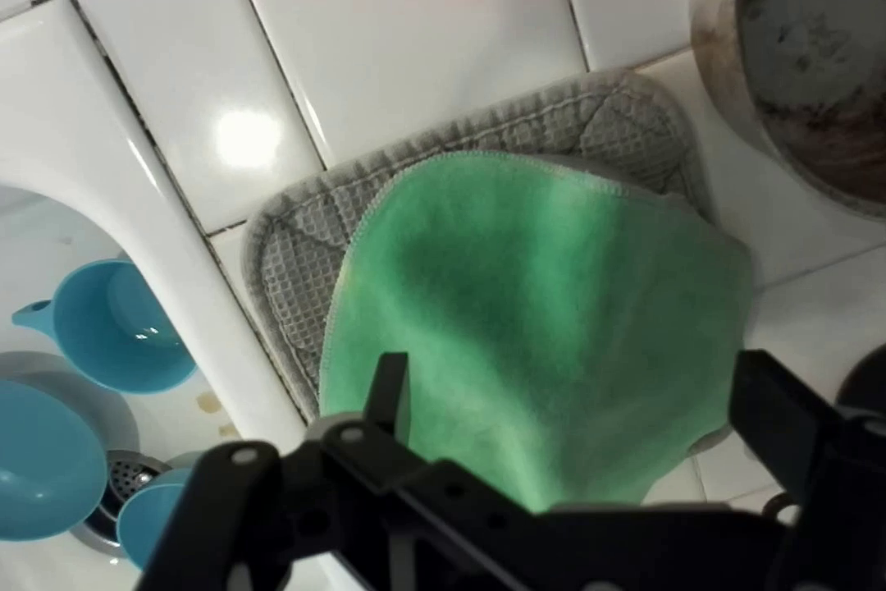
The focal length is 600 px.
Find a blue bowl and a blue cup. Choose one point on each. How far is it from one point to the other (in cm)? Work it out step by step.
Blue bowl: at (15, 460), depth ~ 45.7 cm
Blue cup: at (125, 329), depth ~ 41.9 cm
Gap across the image ~ 14.5 cm
Depth gap = 45.7 - 41.9 = 3.8 cm
Distance = sqrt(gap across the image**2 + depth gap**2) = sqrt(14.5**2 + 3.8**2) = 15.0 cm
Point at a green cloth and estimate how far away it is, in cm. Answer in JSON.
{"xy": [466, 329], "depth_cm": 21.0}
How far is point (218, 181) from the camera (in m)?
0.236
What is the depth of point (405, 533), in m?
0.093
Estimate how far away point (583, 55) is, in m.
0.233
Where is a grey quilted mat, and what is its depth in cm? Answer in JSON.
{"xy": [302, 267], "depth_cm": 24.0}
